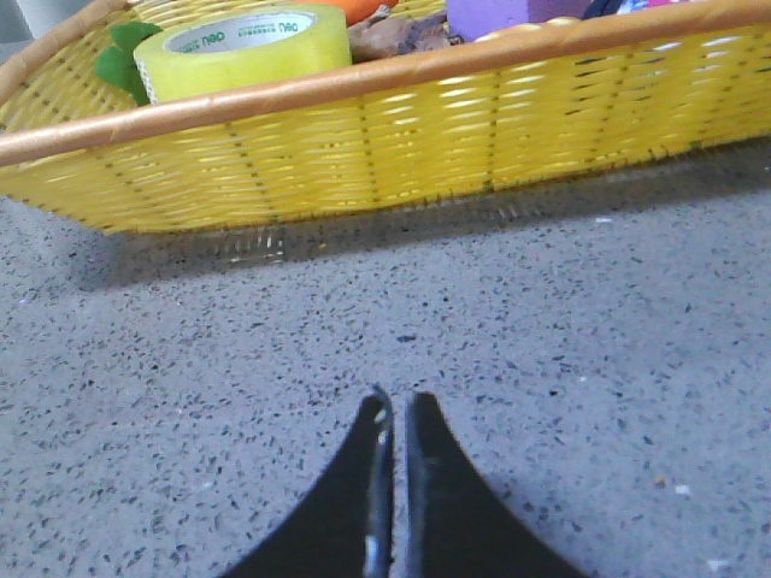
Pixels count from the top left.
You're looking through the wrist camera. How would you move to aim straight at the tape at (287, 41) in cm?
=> left 4.8; up 7.7
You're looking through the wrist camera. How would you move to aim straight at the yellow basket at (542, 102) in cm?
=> right 5.4; up 5.5
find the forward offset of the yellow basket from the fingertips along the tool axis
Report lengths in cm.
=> 11.5
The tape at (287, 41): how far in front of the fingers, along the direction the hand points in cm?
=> 21.2
